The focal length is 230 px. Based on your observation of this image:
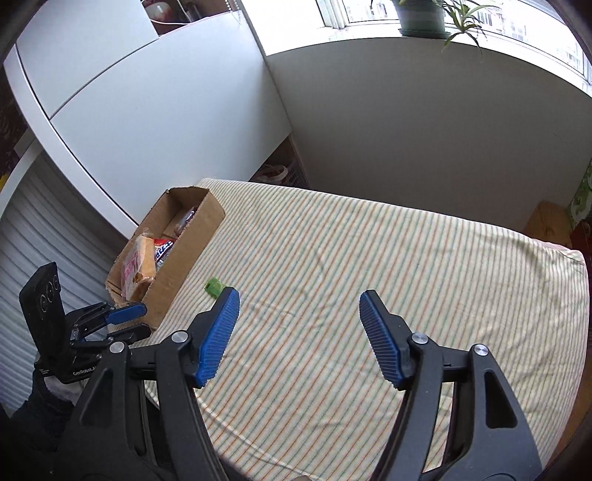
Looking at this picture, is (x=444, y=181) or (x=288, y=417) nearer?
(x=288, y=417)

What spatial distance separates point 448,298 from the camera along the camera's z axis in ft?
0.606

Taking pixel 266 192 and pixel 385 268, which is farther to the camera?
pixel 266 192

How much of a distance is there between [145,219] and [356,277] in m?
0.369

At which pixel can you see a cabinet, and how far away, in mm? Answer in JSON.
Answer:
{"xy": [155, 122], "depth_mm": 340}

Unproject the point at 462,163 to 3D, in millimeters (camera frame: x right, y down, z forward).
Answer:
(487, -217, 515)

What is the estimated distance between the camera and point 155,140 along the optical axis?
35.2 cm

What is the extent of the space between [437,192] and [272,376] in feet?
2.395

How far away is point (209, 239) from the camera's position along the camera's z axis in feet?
1.056

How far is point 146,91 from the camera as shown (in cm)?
29.5

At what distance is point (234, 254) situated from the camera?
0.306 m

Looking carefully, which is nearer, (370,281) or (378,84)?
(370,281)

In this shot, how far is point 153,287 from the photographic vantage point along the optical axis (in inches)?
9.29

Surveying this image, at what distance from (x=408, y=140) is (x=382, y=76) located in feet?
0.673

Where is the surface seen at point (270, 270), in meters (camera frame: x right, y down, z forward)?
(-0.034, 0.042, 0.274)

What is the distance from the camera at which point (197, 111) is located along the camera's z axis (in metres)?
0.412

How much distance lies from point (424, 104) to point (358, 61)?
203 mm

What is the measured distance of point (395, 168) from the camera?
66.8 centimetres
